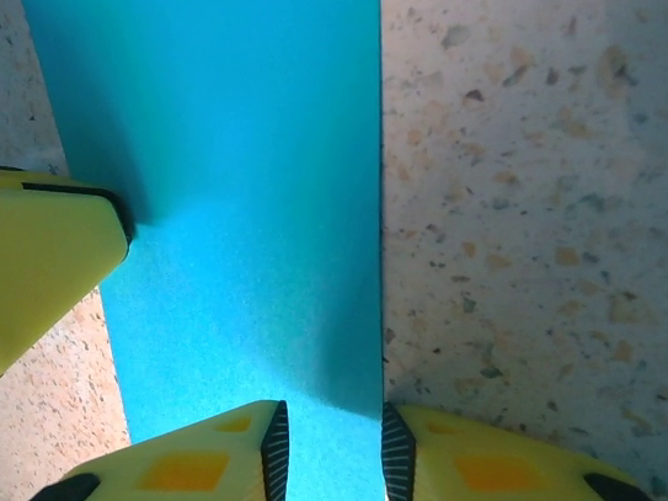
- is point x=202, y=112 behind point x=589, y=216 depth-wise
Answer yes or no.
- yes
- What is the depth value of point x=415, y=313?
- 8.2 cm
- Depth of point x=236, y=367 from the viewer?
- 11.6 cm
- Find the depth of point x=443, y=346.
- 8.1 cm
